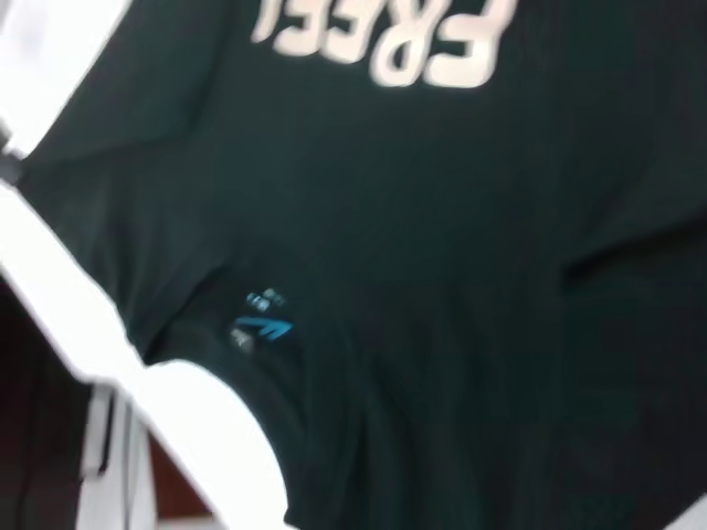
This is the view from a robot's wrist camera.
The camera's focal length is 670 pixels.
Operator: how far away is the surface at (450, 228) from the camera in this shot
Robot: About 28.0 cm from the camera.
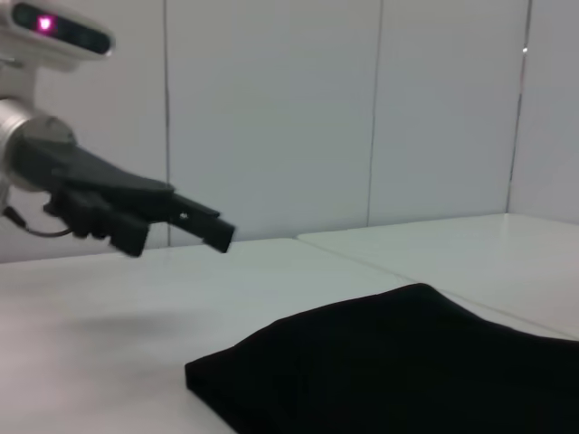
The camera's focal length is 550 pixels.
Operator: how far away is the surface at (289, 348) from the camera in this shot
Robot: About 45.5 cm from the camera.
